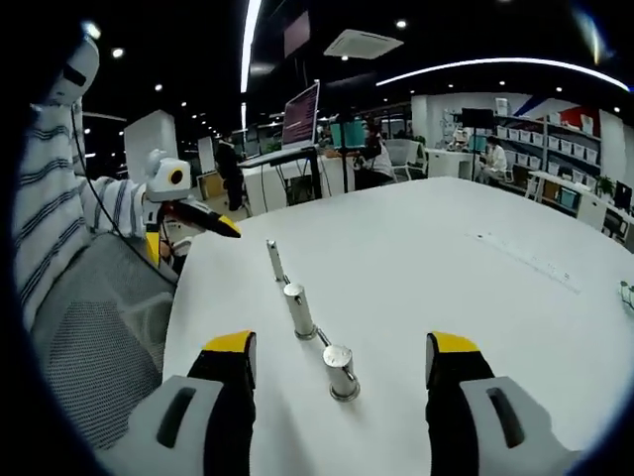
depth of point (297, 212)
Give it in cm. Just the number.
60.1
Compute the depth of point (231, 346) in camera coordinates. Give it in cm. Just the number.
11.6
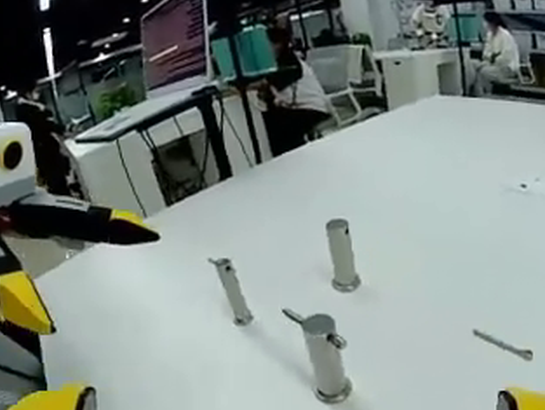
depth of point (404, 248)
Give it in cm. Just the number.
36.3
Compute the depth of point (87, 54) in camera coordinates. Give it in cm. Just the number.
470.1
